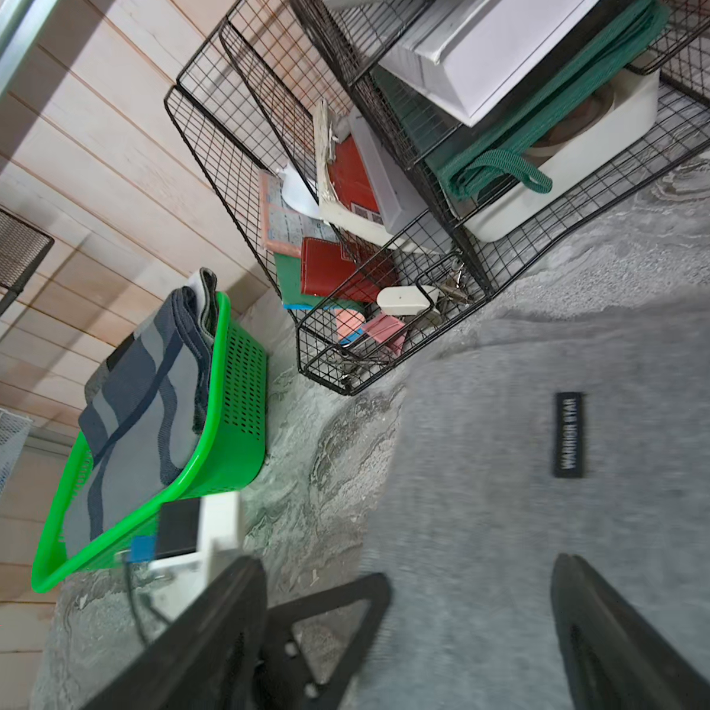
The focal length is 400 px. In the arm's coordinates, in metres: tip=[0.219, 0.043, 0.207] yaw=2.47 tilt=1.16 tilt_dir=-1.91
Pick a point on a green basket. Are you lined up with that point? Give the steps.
Green basket: at (223, 467)
Where the gripper would land if lowered vertically: (624, 611)
Offset right in the picture ≈ -0.357 m
Offset up in the picture ≈ 0.126 m
Picture right, in the arm's axes = (cos(yaw), sin(yaw)) = (cos(2.47), sin(2.47)) = (-0.783, 0.622)
Picture up, in the arm's axes = (-sin(yaw), cos(yaw)) = (-0.622, -0.783)
Move = offset right × picture right + offset up × picture up = -0.357 × (-0.783, 0.622) + 0.126 × (-0.622, -0.783) = (0.201, -0.321) m
Goal = tip + move = (0.219, 0.043) + (0.201, -0.321) = (0.420, -0.278) m
Distance to move = √(0.201² + (-0.321)²) = 0.379 m
Lined up (within 0.02 m)? 0.379 ≥ 0.02, so no
